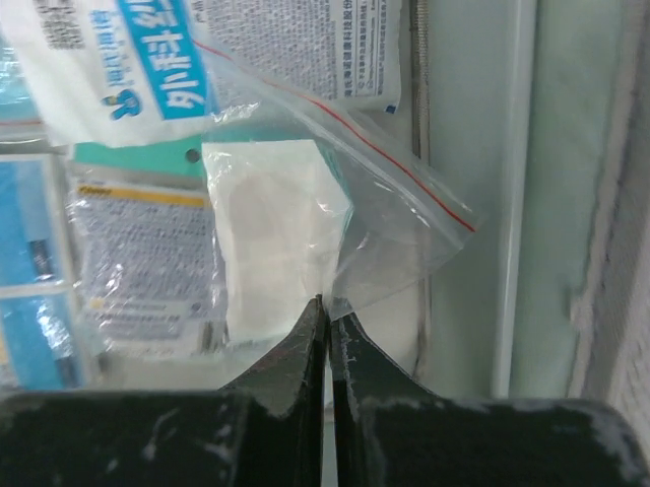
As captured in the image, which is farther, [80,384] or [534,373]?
[80,384]

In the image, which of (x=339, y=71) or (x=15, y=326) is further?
(x=15, y=326)

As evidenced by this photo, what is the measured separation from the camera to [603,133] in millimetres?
84

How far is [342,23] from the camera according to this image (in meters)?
0.131

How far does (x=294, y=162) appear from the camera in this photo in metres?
0.144

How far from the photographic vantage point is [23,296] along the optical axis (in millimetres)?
168

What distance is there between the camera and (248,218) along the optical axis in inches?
6.03

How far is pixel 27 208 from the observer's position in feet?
0.520

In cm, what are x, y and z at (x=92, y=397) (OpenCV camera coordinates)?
(-1.8, 1.2, 3.5)

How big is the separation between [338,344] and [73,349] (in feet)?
0.440

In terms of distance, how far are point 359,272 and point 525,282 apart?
70 millimetres

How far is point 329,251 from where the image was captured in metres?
0.154

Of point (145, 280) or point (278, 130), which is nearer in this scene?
point (278, 130)

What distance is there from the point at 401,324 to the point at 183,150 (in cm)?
11.7

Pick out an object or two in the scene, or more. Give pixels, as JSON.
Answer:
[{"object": "clear zip bag", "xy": [388, 213]}]

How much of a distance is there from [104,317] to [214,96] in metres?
0.098

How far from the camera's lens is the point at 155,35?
0.397 ft

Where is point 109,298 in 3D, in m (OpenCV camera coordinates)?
(-0.082, 0.021, 0.169)
